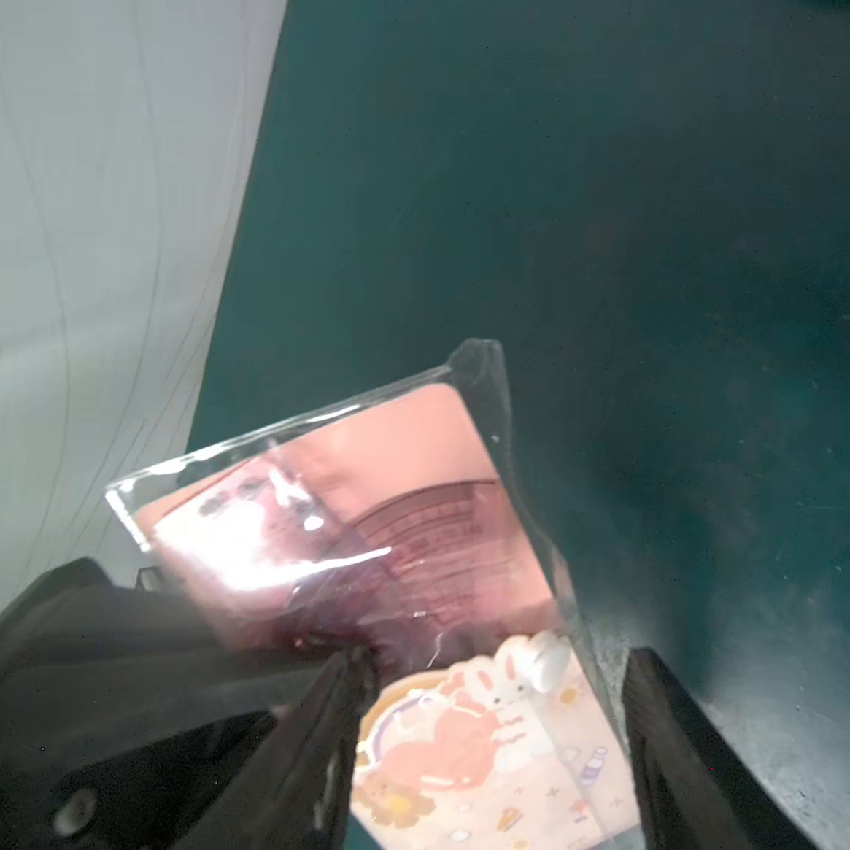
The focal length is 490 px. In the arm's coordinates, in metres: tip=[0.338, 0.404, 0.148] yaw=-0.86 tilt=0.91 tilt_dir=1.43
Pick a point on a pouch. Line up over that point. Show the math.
Pouch: pixel (375, 519)
Where the gripper would land: (703, 595)
Error right in the picture ≈ -0.031 m
Error up in the picture ≈ 0.029 m
Picture right, in the arm's axes = (cos(yaw), sin(yaw)) = (cos(-0.86), sin(-0.86)) = (0.652, -0.758)
Picture up, in the arm's axes = (-sin(yaw), cos(yaw)) = (0.758, 0.652)
Move = error right * picture right + error up * picture up = -0.031 * (0.652, -0.758) + 0.029 * (0.758, 0.652) = (0.002, 0.042) m
Target = tip + move = (0.338, 0.404) + (0.002, 0.042) = (0.340, 0.446) m
Distance to move = sqrt(0.002^2 + 0.042^2) = 0.042 m
Already lined up (within 0.02 m)? 0.042 >= 0.02, so no
